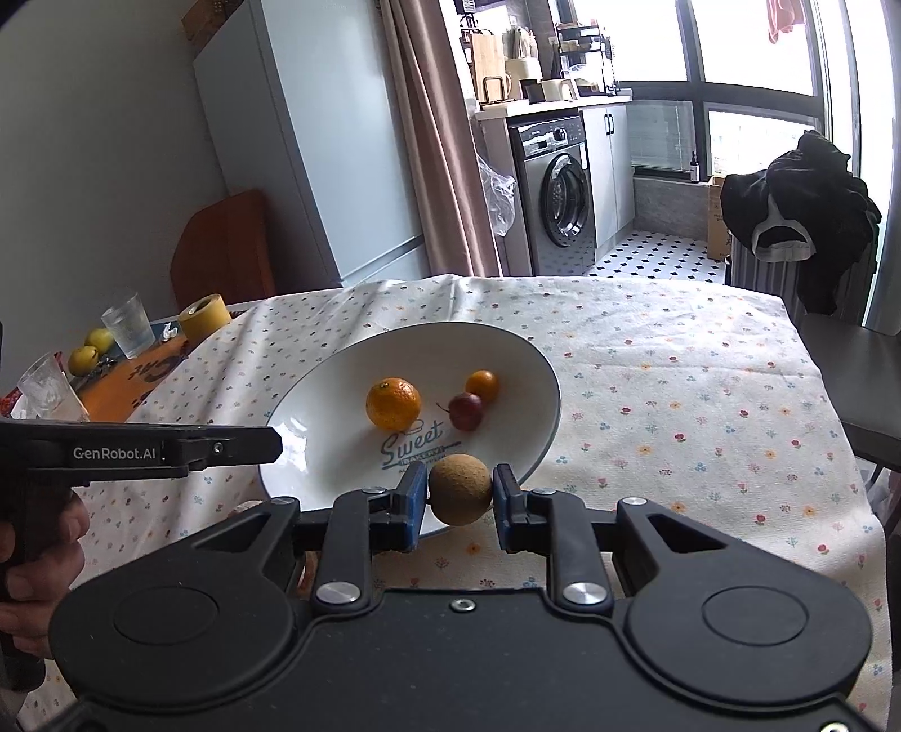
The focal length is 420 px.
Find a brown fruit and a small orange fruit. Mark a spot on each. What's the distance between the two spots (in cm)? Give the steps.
Brown fruit: at (458, 478), depth ~ 12.2 cm
Small orange fruit: at (392, 402), depth ~ 29.2 cm
Difference in the image plane ~ 4.9 cm
Depth difference = 29.2 - 12.2 = 17.0 cm
Distance = sqrt(difference in the image plane**2 + depth difference**2) = sqrt(4.9**2 + 17.0**2) = 17.7 cm
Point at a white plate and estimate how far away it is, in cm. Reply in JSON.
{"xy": [333, 453], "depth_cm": 29.7}
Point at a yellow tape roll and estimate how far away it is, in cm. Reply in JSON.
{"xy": [201, 318], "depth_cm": 53.1}
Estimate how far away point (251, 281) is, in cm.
104.5
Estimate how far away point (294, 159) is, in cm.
89.5
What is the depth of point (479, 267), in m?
1.374
